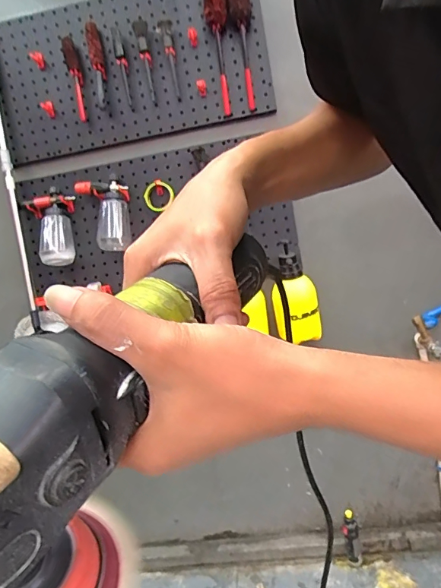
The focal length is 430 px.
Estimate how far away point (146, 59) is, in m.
1.276
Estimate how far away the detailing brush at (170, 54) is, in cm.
127.9
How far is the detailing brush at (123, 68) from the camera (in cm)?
129.9
